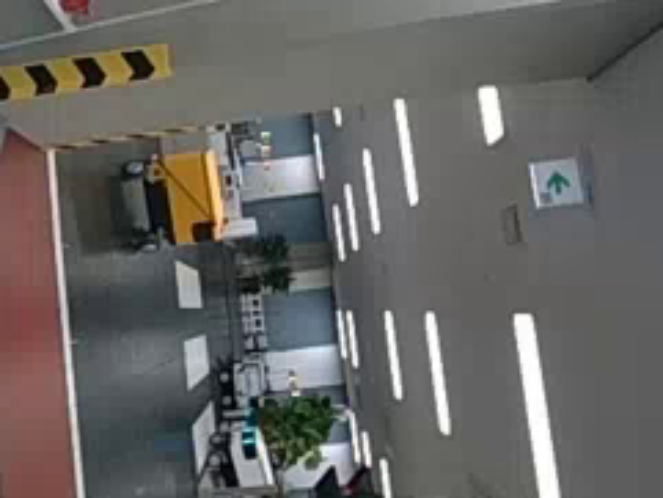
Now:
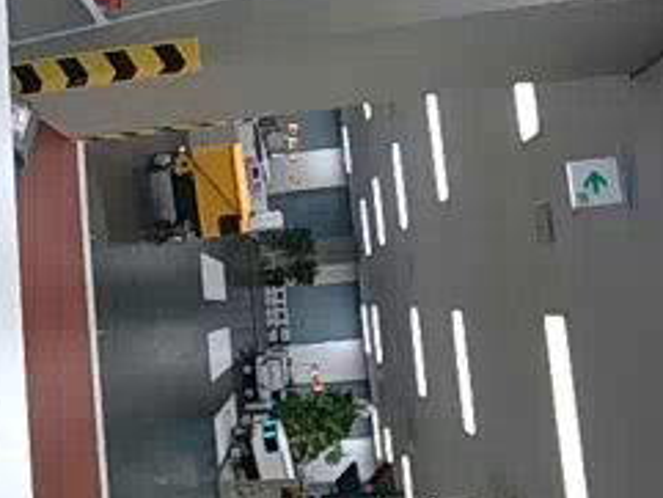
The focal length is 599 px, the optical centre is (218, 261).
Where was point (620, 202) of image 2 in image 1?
[581, 201]
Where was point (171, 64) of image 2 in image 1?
[140, 70]
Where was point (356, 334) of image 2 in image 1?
[332, 339]
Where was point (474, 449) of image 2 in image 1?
[450, 450]
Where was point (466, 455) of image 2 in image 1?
[442, 456]
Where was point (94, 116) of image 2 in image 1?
[64, 124]
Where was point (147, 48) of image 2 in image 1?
[115, 54]
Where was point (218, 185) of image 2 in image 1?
[191, 193]
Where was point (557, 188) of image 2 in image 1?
[521, 189]
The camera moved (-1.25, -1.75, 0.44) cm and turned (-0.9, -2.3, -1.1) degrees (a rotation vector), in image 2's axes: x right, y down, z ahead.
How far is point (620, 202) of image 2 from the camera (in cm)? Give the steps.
Match in image 1: (581, 201)
Lens distortion: small
Corrected for the turn = (581, 201) rotated by (0.9, 2.3, 1.1) degrees = (617, 197)
Disparity in y = 197 - 202 = -5 px, too small to triangulate
Depth by eye ≈ 280.7 cm
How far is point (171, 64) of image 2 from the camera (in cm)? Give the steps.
Match in image 1: (140, 70)
Lens distortion: small
Corrected for the turn = (140, 70) rotated by (0.9, 2.3, 1.1) degrees = (168, 59)
Disparity in y = 59 - 64 = -5 px, too small to triangulate
Depth by eye ≈ 224.6 cm
